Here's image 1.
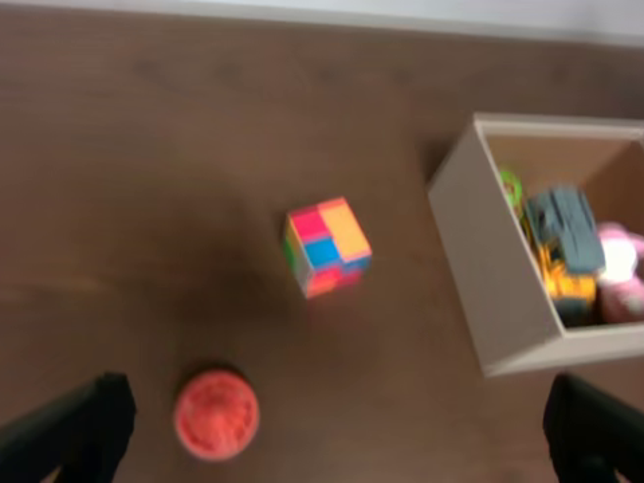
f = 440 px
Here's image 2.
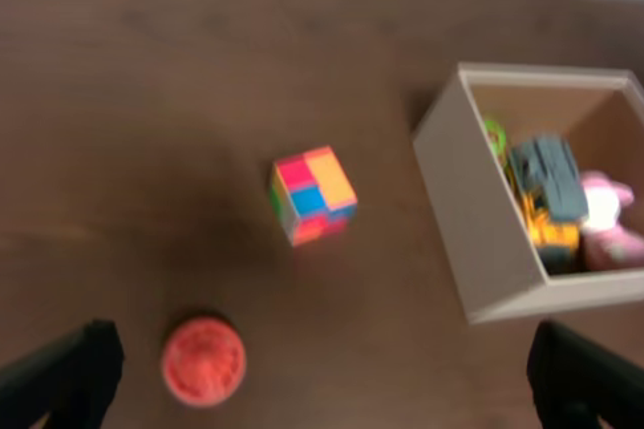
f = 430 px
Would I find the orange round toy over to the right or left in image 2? left
